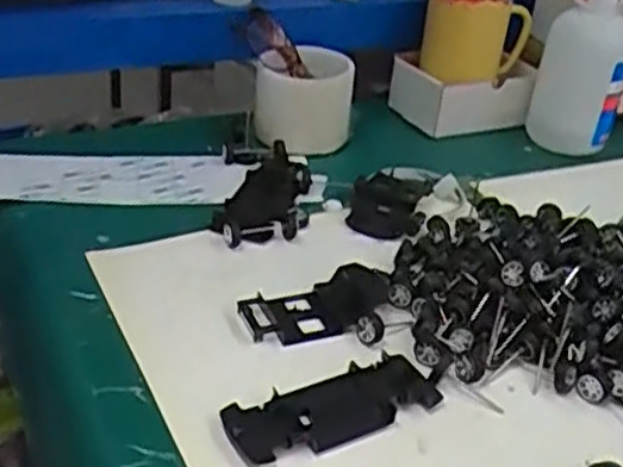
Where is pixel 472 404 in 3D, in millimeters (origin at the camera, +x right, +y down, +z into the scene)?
(95, 101, 497)

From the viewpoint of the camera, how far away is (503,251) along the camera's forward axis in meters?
0.61

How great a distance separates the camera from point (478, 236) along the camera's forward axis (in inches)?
25.17

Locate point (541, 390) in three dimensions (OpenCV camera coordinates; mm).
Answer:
(140, 96, 513)

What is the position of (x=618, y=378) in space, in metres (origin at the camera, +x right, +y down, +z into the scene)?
(0.184, 0.087, 0.503)

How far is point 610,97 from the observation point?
0.78 metres

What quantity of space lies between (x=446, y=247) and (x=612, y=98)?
28.6 centimetres

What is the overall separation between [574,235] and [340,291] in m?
0.19

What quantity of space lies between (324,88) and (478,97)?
172 millimetres

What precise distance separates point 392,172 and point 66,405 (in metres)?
0.44

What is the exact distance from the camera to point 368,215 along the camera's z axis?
2.150 feet

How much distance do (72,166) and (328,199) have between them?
0.22m

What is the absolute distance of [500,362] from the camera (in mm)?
524

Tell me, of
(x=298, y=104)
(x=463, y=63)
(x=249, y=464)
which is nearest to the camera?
(x=249, y=464)

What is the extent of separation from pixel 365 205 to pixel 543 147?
250mm

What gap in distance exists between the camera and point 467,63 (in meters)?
0.82

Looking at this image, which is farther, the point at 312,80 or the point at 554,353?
the point at 312,80

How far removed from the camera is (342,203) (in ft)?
2.23

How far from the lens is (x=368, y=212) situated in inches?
25.88

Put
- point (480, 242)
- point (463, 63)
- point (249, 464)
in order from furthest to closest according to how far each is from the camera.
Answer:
1. point (463, 63)
2. point (480, 242)
3. point (249, 464)

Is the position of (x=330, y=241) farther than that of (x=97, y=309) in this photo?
Yes

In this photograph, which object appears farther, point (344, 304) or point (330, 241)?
point (330, 241)

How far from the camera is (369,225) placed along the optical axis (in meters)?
0.65
